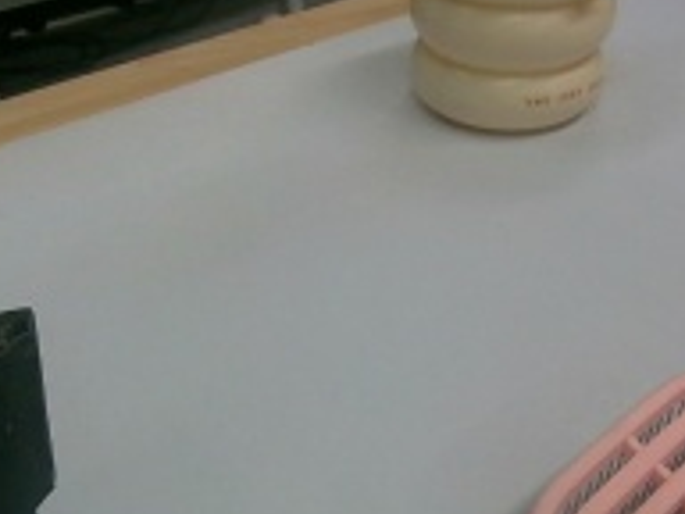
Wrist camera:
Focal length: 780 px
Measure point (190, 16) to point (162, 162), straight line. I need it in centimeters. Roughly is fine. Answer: 193
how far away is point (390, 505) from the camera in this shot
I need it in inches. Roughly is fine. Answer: 9
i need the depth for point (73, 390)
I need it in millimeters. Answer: 274
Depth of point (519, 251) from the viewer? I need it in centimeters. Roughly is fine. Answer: 33
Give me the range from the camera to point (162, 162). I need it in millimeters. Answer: 397
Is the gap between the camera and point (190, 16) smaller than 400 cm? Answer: yes
